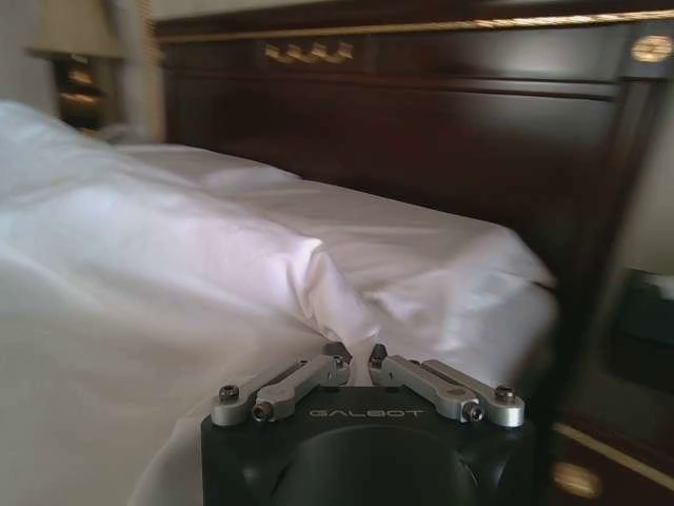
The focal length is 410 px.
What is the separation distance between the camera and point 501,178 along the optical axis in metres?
1.008

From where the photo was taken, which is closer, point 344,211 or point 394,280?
point 394,280

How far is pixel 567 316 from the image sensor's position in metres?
0.971

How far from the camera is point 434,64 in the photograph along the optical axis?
41.41 inches

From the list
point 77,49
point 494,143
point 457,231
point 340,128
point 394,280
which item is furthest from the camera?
point 77,49

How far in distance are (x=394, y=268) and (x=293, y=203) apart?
36.1cm

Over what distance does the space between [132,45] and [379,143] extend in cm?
166.0

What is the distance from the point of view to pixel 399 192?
1.212 metres

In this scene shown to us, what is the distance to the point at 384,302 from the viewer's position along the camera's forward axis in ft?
2.346

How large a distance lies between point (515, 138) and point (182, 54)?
1.466 m

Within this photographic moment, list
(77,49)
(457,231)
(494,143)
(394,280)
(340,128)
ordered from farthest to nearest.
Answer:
(77,49), (340,128), (494,143), (457,231), (394,280)

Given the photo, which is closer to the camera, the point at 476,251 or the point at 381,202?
the point at 476,251

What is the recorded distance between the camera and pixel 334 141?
4.359 feet

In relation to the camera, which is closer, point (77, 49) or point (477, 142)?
point (477, 142)

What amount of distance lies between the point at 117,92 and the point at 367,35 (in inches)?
71.16

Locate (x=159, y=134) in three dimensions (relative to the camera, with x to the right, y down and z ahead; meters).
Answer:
(-0.847, -0.598, 2.024)

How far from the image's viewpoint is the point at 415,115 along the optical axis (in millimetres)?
1121

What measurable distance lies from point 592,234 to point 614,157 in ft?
0.544

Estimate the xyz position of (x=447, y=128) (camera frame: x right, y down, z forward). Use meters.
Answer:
(0.301, -0.332, 1.070)

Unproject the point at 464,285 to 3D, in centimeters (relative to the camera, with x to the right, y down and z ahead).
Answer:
(22.9, 5.0, 70.5)

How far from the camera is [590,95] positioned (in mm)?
844

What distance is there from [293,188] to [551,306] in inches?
27.62

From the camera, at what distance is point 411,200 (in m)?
1.194
